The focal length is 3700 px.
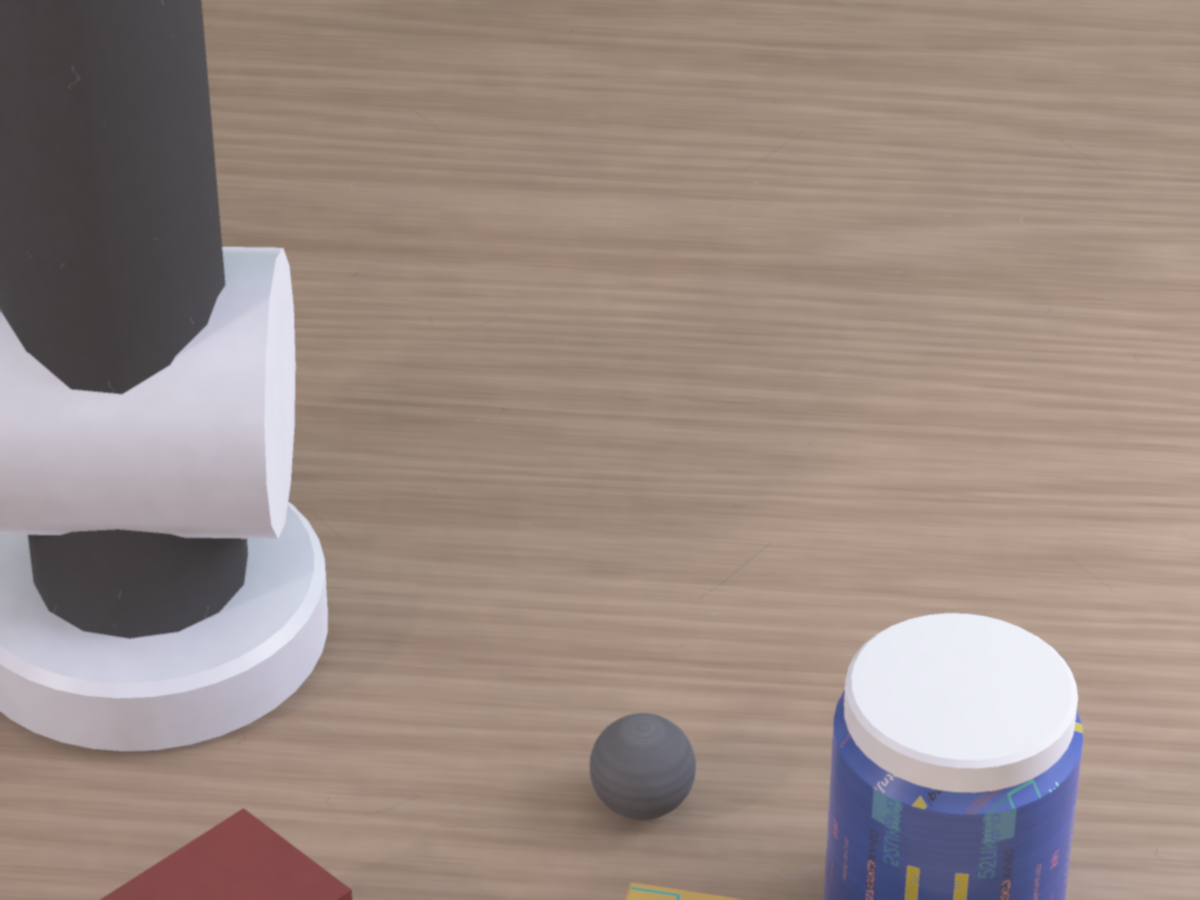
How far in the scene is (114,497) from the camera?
135.8cm

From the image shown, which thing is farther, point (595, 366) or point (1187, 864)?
point (595, 366)

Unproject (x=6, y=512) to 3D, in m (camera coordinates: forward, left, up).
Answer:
(1.367, 0.219, -0.023)

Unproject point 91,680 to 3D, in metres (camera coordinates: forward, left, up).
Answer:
(1.395, 0.192, -0.087)

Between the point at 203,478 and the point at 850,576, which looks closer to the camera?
the point at 203,478

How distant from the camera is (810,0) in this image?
72.94 inches

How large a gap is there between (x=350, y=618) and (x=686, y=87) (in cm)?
41.9

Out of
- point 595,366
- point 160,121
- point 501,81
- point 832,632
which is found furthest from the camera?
point 501,81

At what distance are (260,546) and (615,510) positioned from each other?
15.9 centimetres

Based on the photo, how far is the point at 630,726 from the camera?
1.369m

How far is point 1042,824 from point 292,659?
319 mm

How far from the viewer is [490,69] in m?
1.801

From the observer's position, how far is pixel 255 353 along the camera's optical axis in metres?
1.340

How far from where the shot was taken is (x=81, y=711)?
1.400 meters

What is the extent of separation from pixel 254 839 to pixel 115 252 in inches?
8.36

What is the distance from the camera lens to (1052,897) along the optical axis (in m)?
1.295

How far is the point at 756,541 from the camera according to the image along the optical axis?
4.975ft
